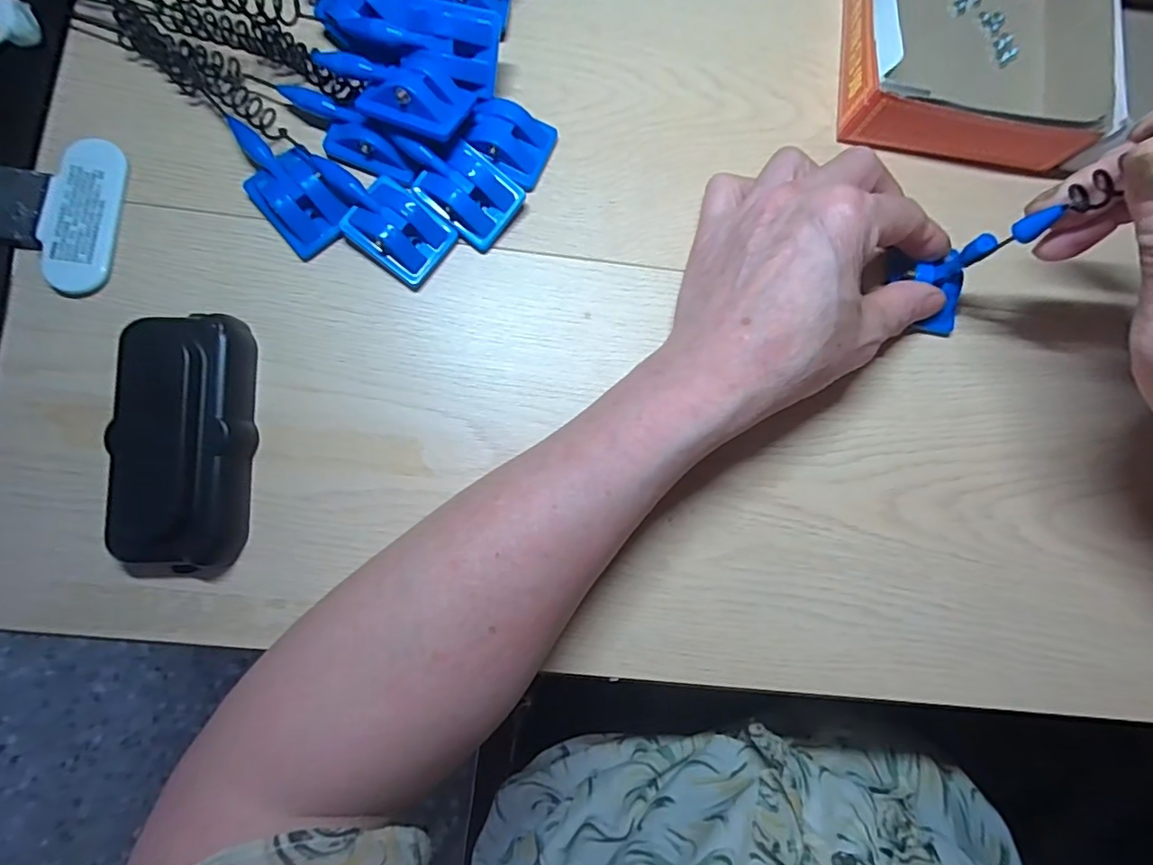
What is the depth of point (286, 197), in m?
0.252
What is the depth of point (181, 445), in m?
0.227
